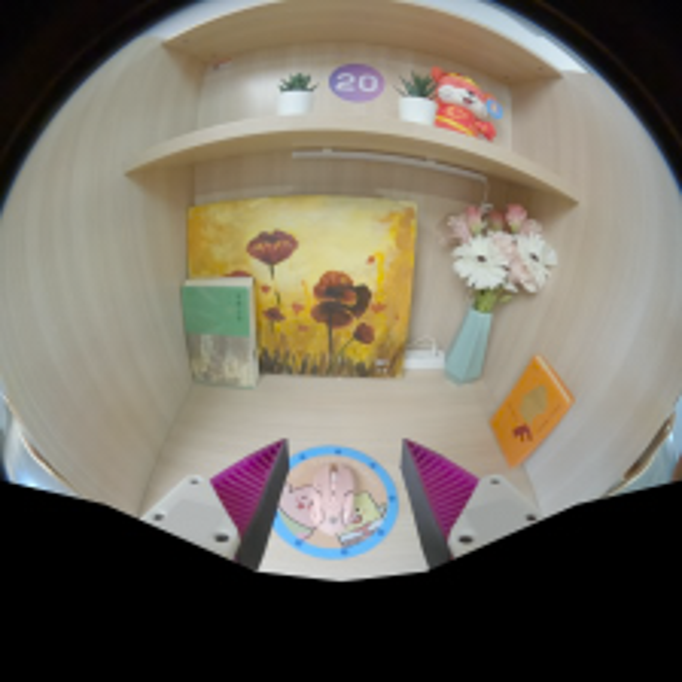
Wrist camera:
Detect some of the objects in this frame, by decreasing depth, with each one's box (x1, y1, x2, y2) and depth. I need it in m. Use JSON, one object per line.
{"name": "white power strip", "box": [405, 350, 445, 368], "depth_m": 0.663}
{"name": "light blue vase", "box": [445, 308, 493, 384], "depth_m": 0.562}
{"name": "poppy flower painting", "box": [189, 195, 417, 378], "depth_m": 0.530}
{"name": "green and white book", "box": [183, 277, 259, 387], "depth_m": 0.518}
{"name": "white and pink flower", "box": [448, 216, 472, 244], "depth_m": 0.461}
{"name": "white and pink flower", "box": [487, 210, 505, 231], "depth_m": 0.435}
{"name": "white and pink flower", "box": [454, 237, 508, 289], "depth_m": 0.424}
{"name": "white and pink flower", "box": [466, 207, 484, 234], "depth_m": 0.414}
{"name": "small potted plant", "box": [441, 204, 557, 384], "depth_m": 0.397}
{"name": "white and pink flower", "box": [518, 234, 557, 292], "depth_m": 0.387}
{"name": "white and pink flower", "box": [518, 219, 542, 234], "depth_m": 0.381}
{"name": "white and pink flower", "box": [505, 204, 527, 234], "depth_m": 0.368}
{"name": "orange book", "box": [490, 356, 575, 466], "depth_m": 0.367}

